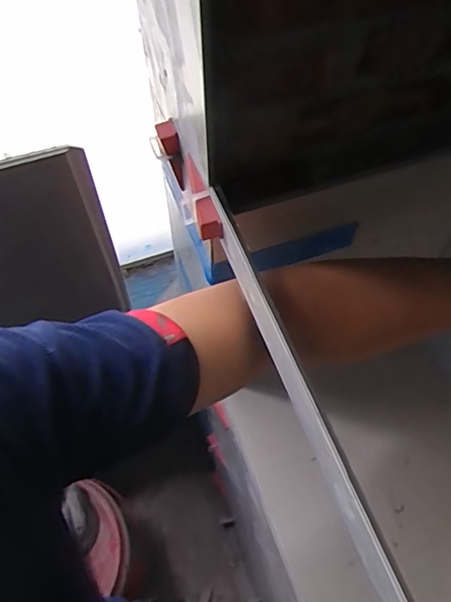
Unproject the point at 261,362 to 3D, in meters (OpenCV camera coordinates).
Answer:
(0.027, 0.044, 0.385)

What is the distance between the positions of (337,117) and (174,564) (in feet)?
4.19

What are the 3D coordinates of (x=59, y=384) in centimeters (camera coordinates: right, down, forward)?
(-8.3, 4.1, 27.2)

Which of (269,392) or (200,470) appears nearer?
(269,392)

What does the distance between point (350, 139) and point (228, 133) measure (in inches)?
4.95

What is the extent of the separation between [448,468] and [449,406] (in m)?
0.08

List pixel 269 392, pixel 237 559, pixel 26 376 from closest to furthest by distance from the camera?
pixel 26 376
pixel 269 392
pixel 237 559

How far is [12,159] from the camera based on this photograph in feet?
2.31

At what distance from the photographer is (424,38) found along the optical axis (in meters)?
0.37

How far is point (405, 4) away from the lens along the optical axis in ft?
1.10

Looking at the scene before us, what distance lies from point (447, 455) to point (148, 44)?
1.942 feet

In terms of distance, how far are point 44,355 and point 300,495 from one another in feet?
1.60

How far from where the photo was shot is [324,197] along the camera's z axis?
42.1cm

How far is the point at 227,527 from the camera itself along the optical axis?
1406mm

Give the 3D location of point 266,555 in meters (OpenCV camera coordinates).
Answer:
(0.109, 0.636, 1.373)

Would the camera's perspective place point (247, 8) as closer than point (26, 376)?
No

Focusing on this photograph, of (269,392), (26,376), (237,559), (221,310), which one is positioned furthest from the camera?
(237,559)

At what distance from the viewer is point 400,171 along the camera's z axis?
0.43 metres

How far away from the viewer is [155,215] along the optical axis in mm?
1031

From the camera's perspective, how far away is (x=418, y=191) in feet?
1.54

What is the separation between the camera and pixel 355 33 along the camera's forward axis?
343 mm

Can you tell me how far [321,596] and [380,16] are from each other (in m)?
0.60

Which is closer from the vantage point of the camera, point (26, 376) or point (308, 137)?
point (26, 376)
